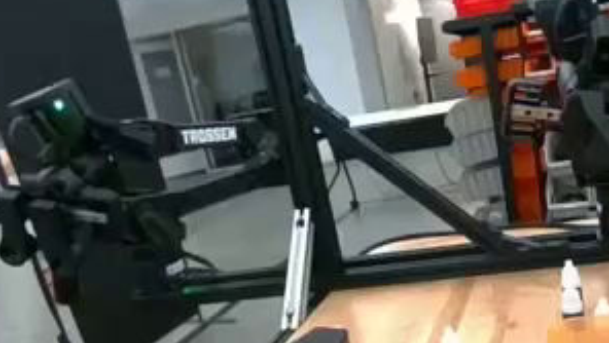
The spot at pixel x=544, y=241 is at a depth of 0.75 meters.
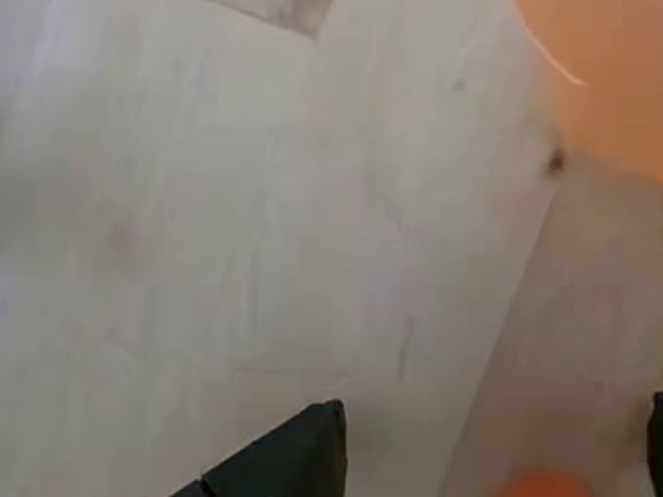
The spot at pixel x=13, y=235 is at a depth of 0.12 meters.
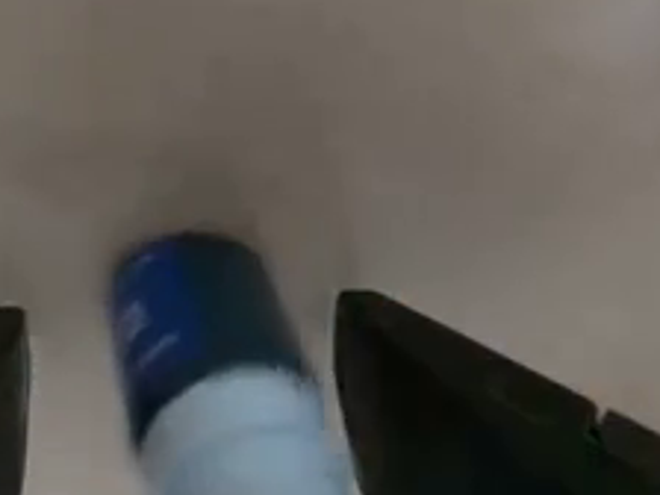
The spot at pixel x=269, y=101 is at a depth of 0.10 meters.
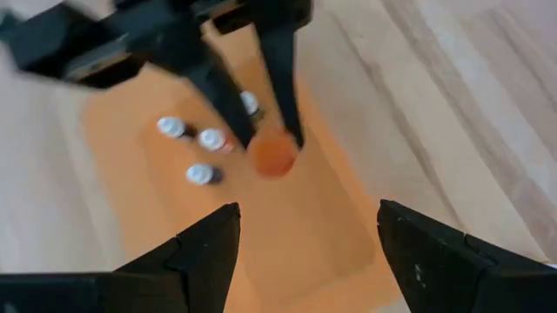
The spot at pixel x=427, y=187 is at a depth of 0.24 meters.
